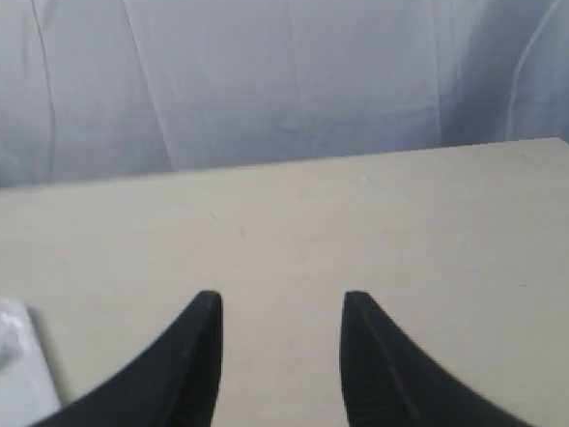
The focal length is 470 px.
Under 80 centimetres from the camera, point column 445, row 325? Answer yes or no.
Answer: yes
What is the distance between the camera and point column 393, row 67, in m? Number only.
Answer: 0.756
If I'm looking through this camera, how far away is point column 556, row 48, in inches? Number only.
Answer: 29.1
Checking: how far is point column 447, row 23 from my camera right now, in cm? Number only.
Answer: 72.0
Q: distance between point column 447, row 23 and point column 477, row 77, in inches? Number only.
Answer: 4.1
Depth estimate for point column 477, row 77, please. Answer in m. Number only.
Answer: 0.765
